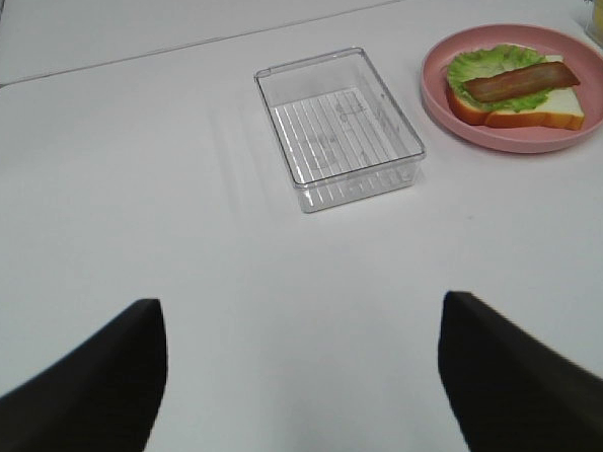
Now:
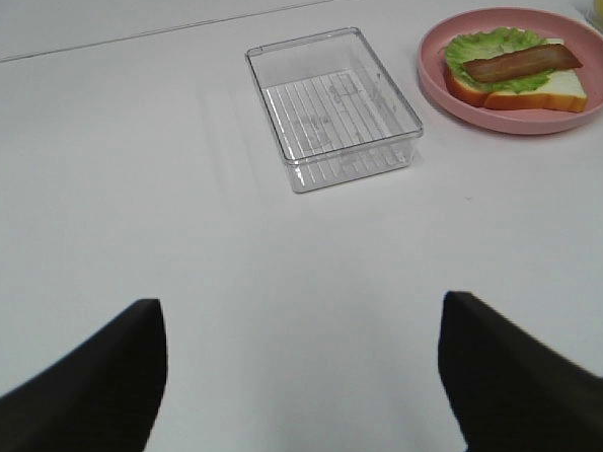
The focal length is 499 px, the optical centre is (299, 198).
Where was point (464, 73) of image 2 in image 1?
[465, 92]
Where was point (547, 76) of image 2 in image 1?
[546, 95]
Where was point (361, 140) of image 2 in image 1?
[366, 160]
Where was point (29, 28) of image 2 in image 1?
[44, 47]
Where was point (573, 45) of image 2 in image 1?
[571, 61]
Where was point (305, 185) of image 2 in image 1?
[313, 205]
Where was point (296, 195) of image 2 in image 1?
[305, 214]
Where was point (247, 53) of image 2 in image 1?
[256, 75]
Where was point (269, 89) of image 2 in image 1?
[277, 108]
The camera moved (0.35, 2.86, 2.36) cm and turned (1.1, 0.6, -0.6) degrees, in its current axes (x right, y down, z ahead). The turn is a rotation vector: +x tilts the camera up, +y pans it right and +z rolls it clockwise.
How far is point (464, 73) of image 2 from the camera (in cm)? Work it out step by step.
Match in image 1: (465, 92)
Lens distortion: small
With the camera's turn undone = (465, 92) rotated by (-1.1, -0.6, 0.6) degrees = (460, 104)
Parallax in y = 104 - 73 = 31 px
Pixels from centre = 104 - 198 = -94 px
Depth = (focal length * move down - pixels from centre * move ahead) / parallax = (499 * 2.86 - (-94) * 2.36) / 31 = (1427.14 - (-221.84)) / 31 = 1648.98 / 31 = 53.2 cm
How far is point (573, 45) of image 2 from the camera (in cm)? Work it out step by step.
Match in image 1: (571, 61)
Lens distortion: small
With the camera's turn undone = (571, 61) rotated by (-1.1, -0.6, 0.6) degrees = (564, 75)
Parallax in y = 75 - 45 = 30 px
Pixels from centre = 75 - 198 = -123 px
Depth = (focal length * move down - pixels from centre * move ahead) / parallax = (499 * 2.86 - (-123) * 2.36) / 30 = (1427.14 - (-290.28)) / 30 = 1717.42 / 30 = 57.2 cm
